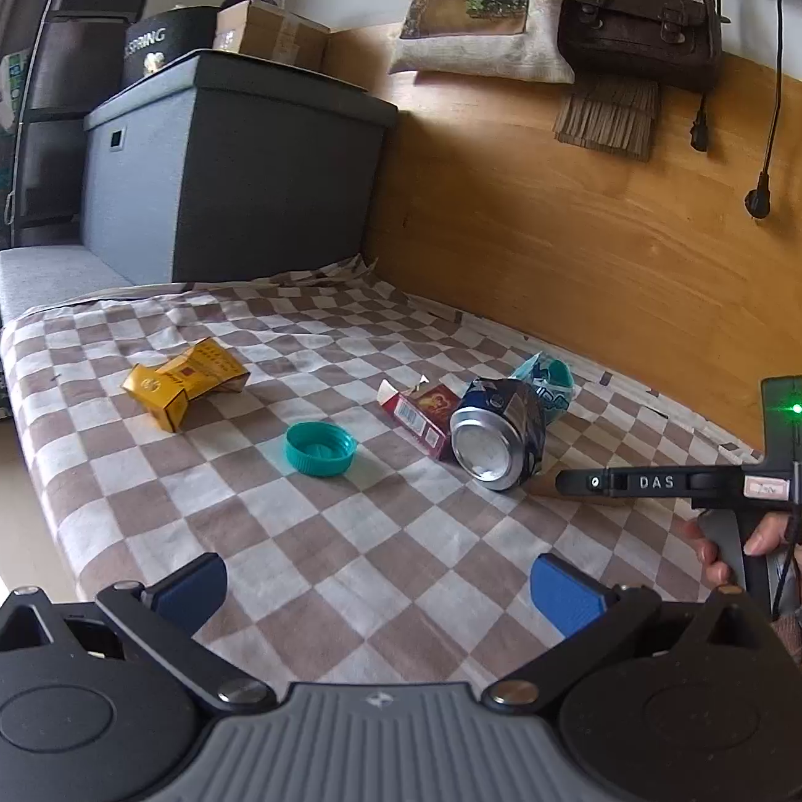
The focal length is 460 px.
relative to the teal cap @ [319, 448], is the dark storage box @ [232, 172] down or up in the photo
up

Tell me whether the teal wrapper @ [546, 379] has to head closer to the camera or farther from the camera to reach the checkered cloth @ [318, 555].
closer

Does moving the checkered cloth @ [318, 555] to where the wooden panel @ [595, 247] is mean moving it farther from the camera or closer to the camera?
farther

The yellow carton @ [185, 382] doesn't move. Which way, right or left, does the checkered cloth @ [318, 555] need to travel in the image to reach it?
left

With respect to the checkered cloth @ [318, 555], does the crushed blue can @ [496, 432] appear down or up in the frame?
up

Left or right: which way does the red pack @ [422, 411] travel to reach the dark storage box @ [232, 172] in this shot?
left

